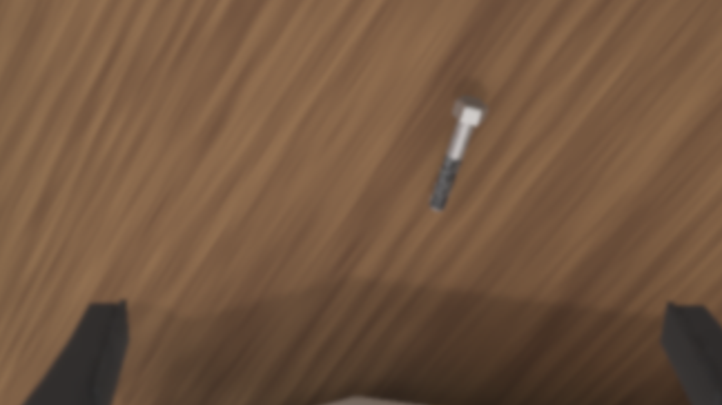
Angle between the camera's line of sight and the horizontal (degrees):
58
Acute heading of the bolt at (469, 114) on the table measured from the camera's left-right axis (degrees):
76
